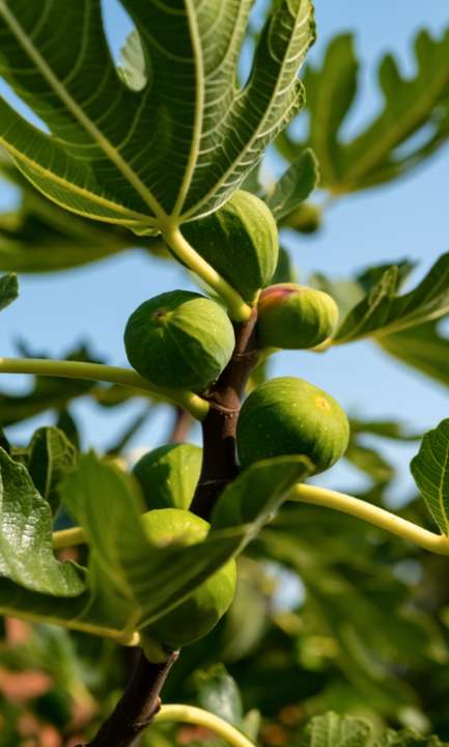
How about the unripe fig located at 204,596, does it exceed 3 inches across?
Nope
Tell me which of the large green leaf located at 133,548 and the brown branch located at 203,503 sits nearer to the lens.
large green leaf
